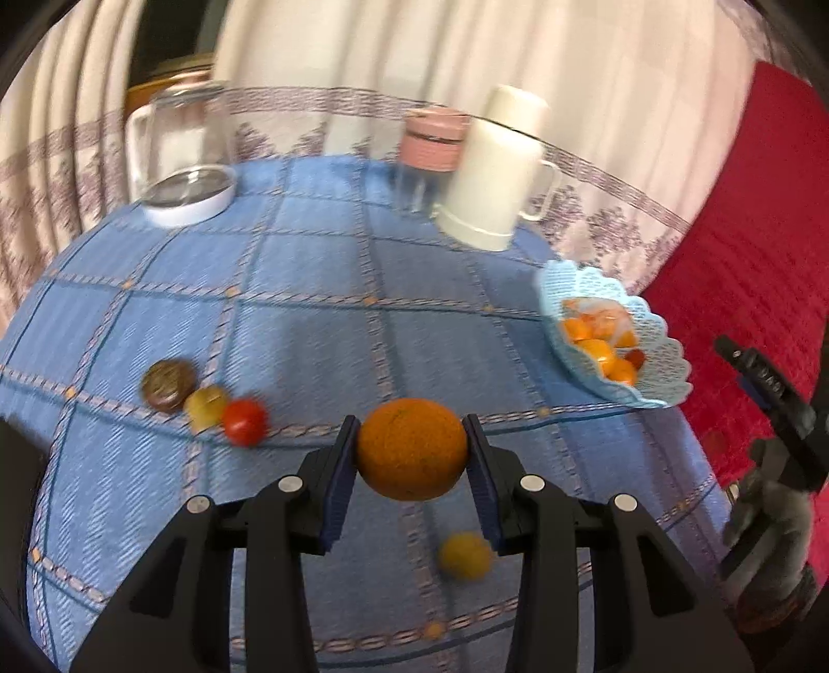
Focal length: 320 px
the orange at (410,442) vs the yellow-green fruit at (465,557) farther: yellow-green fruit
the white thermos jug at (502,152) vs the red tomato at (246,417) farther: white thermos jug
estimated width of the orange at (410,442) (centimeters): 4
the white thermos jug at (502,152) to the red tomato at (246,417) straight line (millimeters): 410
